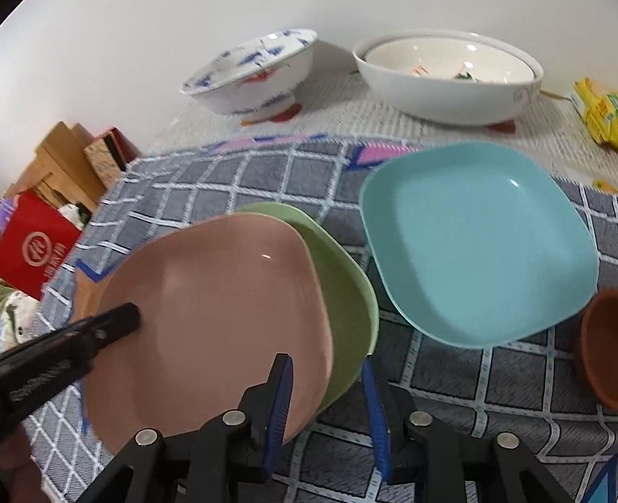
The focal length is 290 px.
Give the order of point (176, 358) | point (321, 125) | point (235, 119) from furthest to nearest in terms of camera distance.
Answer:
point (235, 119)
point (321, 125)
point (176, 358)

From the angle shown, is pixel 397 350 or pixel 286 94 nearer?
pixel 397 350

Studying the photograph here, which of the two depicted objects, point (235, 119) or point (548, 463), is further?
point (235, 119)

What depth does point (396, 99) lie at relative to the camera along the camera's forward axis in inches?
9.04

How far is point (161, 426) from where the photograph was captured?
0.409 feet

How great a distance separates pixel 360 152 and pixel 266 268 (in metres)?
0.127

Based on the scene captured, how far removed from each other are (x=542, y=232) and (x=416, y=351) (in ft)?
0.403

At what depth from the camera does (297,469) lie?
0.123 metres

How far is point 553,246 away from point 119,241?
0.372m

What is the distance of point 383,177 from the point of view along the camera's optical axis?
192mm

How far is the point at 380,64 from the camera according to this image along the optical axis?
271 mm

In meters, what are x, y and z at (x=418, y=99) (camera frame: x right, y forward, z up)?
(0.088, 0.210, 0.131)

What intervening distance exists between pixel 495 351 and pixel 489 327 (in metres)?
0.014

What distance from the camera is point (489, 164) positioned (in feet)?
0.593

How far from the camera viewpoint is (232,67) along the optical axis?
36.4 cm

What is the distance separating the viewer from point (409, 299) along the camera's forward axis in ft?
0.482

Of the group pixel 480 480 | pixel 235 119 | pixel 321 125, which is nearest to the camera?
pixel 480 480

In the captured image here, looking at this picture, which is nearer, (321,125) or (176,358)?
(176,358)

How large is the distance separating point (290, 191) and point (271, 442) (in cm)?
19.9

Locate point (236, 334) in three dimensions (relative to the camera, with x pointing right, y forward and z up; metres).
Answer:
(-0.042, 0.157, -0.046)

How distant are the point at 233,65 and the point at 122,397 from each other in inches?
16.91

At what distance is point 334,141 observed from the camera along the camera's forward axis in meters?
0.240

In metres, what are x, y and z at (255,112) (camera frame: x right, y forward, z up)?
(-0.066, 0.325, 0.171)
